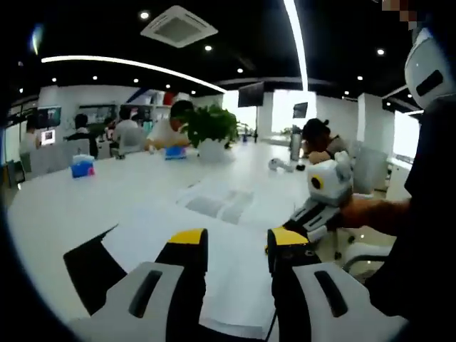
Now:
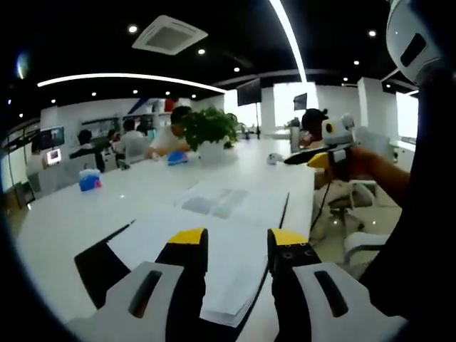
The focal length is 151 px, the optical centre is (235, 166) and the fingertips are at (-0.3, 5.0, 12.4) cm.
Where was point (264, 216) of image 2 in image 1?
[264, 221]
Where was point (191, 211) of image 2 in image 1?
[190, 210]
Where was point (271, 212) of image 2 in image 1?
[272, 217]
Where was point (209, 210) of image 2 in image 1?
[210, 211]
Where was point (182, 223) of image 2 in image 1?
[180, 222]
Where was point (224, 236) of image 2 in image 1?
[224, 238]
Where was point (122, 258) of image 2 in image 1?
[117, 260]
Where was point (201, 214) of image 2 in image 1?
[199, 214]
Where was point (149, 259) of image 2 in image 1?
[148, 259]
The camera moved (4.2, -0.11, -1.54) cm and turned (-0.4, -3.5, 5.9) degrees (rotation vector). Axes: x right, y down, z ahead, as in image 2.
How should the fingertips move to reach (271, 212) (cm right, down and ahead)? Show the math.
Same point in image 1: (272, 217)
Lens distortion: too large to triangulate
Depth by eye ≈ 31.5 cm
Right of the camera ≈ 8.0 cm
Down from the camera ≈ 10.1 cm
From the fingertips = (right, down, depth) − fingertips = (8.0, 10.1, 31.5) − (-0.3, 5.0, 12.4) = (8.3, 5.1, 19.1) cm
Would the fingertips close on that exact spot? no
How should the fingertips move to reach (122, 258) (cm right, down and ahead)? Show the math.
Same point in image 1: (117, 260)
Lens distortion: too large to triangulate
Depth by eye ≈ 17.3 cm
Right of the camera ≈ -19.9 cm
Down from the camera ≈ 16.3 cm
From the fingertips = (right, down, depth) − fingertips = (-19.9, 16.3, 17.3) − (-0.3, 5.0, 12.4) = (-19.6, 11.3, 4.9) cm
Would the fingertips close on that exact spot? no
